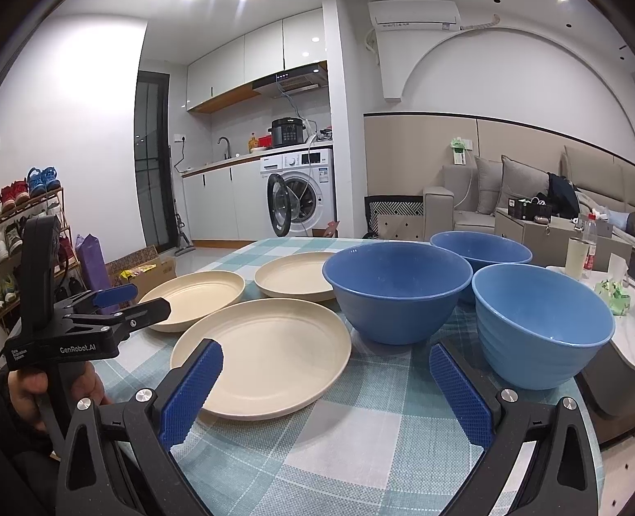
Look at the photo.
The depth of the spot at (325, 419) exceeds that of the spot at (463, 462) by 6.5 cm.
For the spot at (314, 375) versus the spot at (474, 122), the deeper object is the spot at (474, 122).
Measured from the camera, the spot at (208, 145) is 276.2 cm away.
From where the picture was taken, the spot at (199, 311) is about 36.7 cm away.
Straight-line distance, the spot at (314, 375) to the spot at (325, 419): 5.0 cm.
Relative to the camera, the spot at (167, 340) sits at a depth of 29.6 cm.
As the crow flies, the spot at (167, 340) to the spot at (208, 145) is 314.6 cm.
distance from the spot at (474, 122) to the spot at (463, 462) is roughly 239.1 cm
